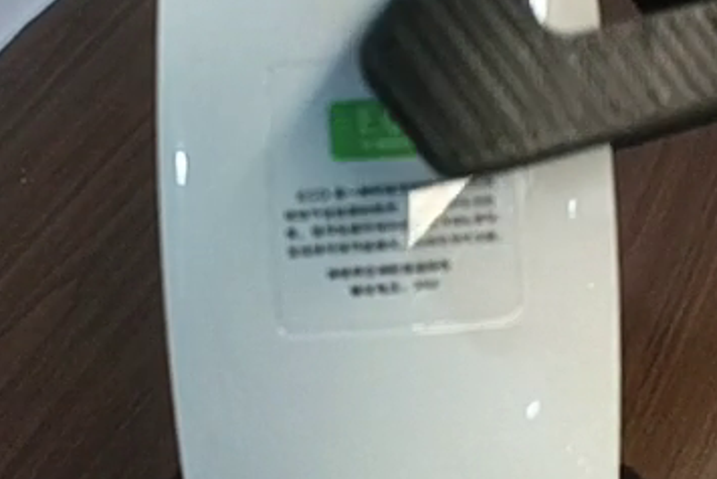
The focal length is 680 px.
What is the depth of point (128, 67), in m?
0.440
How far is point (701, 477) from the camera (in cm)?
23.2
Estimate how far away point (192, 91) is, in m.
0.074
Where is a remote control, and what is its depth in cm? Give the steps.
Position in the image: (364, 453)
Edges: (161, 237), (617, 221)
Size in the image = sqrt((617 - 161)^2 + (237 - 221)^2) = 456 px
True size: about 5.2 cm
Distance = focal length * true size / size in the image = 680 * 5.2 / 456 = 7.8 cm
